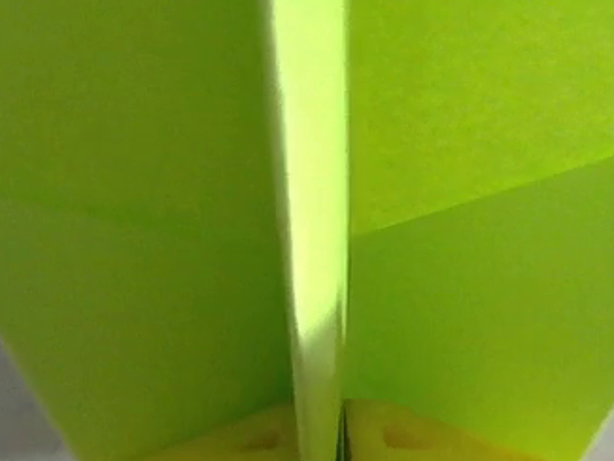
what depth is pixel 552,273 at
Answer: approximately 3.0 in
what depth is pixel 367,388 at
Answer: approximately 3.3 in
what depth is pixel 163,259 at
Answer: approximately 2.7 in
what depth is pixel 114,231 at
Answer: approximately 2.6 in
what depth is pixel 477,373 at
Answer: approximately 3.3 in
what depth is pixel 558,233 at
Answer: approximately 2.8 in
